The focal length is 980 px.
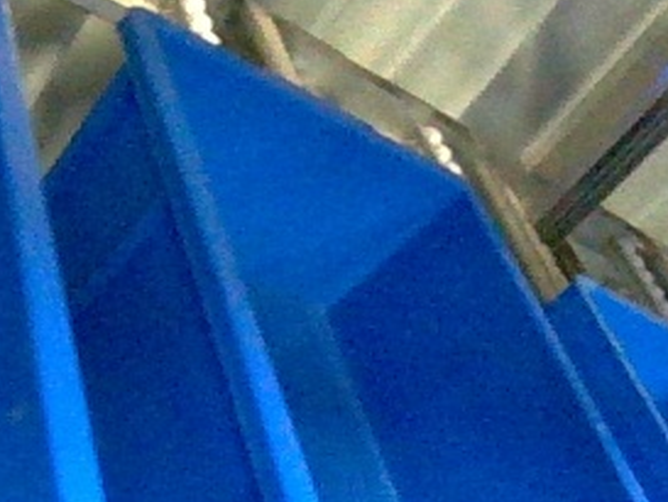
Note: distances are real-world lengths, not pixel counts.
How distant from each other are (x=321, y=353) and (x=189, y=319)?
30.4 cm

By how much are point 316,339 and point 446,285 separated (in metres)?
0.107

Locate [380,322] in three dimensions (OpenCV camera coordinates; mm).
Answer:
(34, 56, 774)

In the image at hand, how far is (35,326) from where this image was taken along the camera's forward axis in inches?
13.48

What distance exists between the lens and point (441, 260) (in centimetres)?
75.9

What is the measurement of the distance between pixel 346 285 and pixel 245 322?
359mm

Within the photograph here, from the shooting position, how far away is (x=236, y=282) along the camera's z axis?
46.2 cm

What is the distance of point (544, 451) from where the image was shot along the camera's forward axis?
658 millimetres

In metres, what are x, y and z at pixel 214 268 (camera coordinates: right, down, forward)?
(-0.056, 0.008, 0.456)

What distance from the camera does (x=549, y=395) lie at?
0.669 meters

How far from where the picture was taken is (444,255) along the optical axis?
759 millimetres

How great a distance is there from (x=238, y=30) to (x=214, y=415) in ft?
2.401

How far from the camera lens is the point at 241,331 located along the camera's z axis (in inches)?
17.18

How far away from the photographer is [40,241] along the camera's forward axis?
374 mm

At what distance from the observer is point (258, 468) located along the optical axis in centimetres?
40.0

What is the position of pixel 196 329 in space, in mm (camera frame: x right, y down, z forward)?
(-65, 37, 462)
